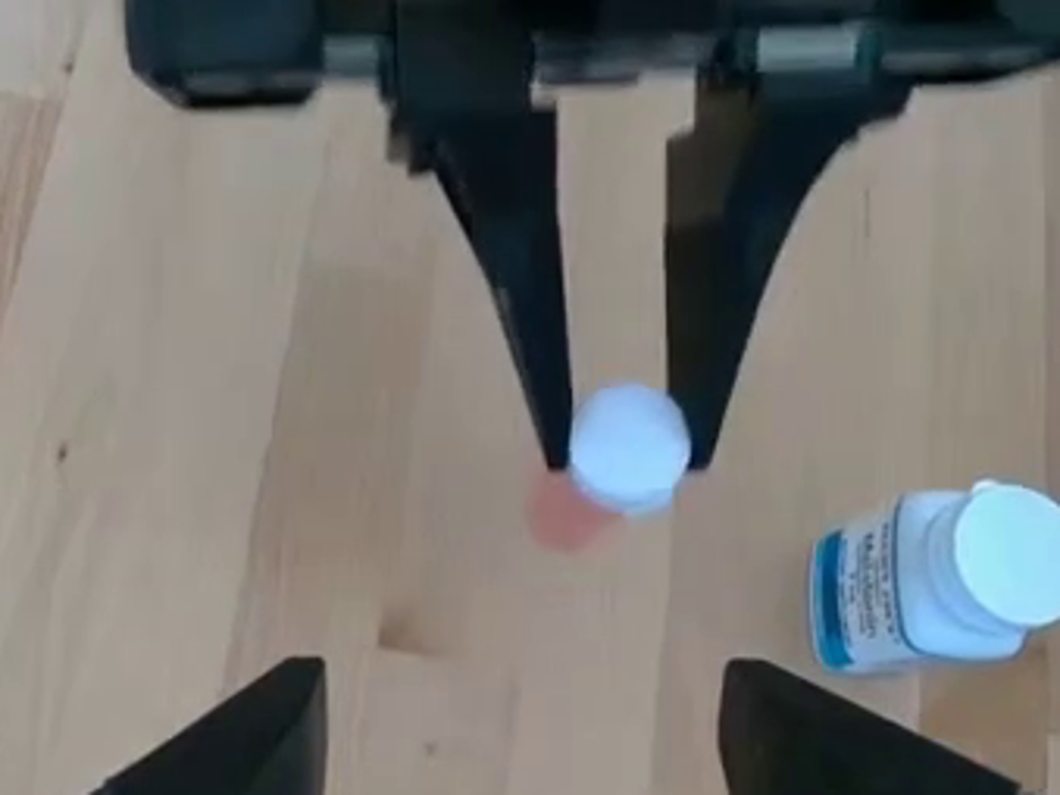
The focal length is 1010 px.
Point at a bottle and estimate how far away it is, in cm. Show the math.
Position in the image: (955, 571)
Endpoints: (938, 494), (955, 659)
Apparent size = √((955 - 938)² + (659 - 494)²) = 166 px
Actual size ≈ 4.7 cm
Depth = focal length × actual size / apparent size = 1010 × 4.7 / 166 = 28.6 cm
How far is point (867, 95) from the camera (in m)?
0.180
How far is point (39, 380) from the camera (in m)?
0.336
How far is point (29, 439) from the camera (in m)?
0.331
